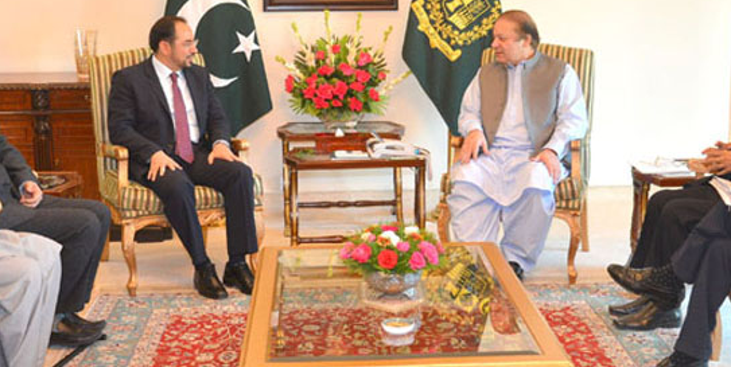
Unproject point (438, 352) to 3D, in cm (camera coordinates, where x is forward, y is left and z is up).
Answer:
(297, -21, -50)

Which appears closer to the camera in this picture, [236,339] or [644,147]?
[236,339]

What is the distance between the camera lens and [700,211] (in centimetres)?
418

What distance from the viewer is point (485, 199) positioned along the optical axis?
4987mm

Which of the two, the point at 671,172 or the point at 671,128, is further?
the point at 671,128

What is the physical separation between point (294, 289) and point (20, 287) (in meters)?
0.93

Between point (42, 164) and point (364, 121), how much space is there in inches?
76.1

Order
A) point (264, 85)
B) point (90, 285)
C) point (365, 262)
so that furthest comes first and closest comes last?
point (264, 85), point (90, 285), point (365, 262)

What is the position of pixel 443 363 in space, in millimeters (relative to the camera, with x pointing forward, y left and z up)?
(2891, -223, -513)

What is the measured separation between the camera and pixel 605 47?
262 inches

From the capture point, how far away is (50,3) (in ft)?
20.8

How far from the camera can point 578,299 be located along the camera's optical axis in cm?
467

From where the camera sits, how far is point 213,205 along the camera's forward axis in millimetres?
4932

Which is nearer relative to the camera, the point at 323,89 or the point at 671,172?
the point at 671,172

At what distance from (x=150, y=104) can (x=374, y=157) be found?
3.76ft

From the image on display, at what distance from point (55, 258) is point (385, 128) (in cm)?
254

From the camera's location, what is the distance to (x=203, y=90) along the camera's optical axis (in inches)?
205

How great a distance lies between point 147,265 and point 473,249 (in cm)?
201

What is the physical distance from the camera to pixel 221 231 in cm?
589

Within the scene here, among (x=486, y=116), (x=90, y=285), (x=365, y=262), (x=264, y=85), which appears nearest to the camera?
(x=365, y=262)

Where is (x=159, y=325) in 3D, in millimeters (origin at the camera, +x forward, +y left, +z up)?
(4410, 885, -612)

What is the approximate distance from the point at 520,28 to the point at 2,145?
2468 millimetres

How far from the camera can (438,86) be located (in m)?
6.36
